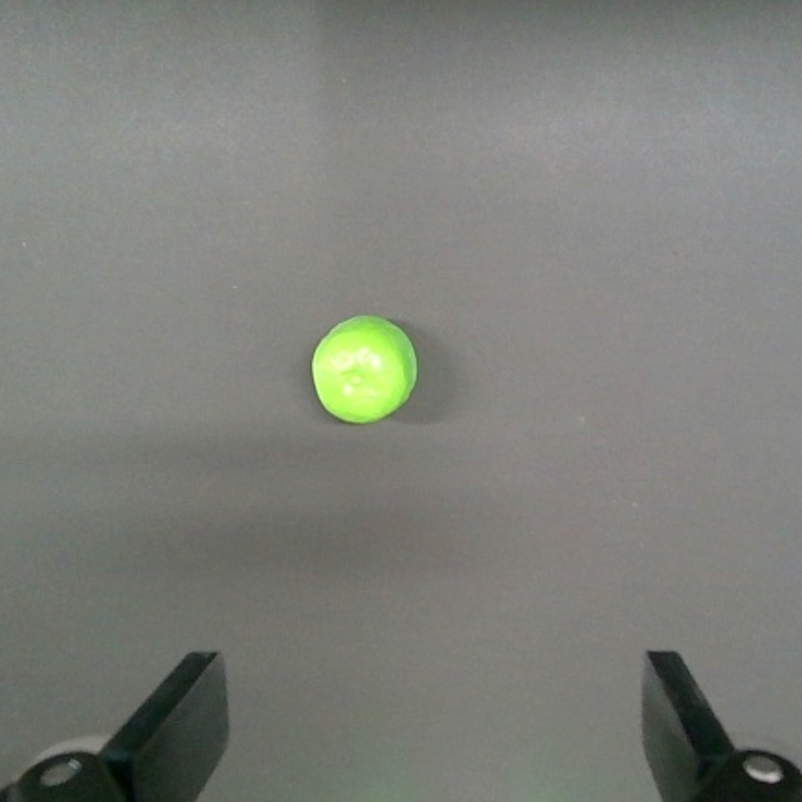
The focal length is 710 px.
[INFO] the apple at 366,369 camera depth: 49.2 cm
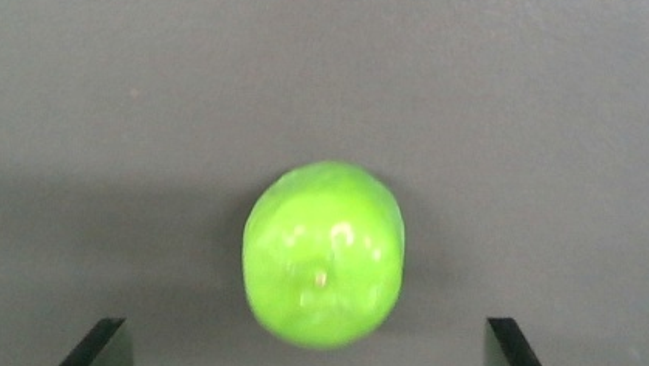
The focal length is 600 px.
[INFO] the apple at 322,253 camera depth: 23.0 cm
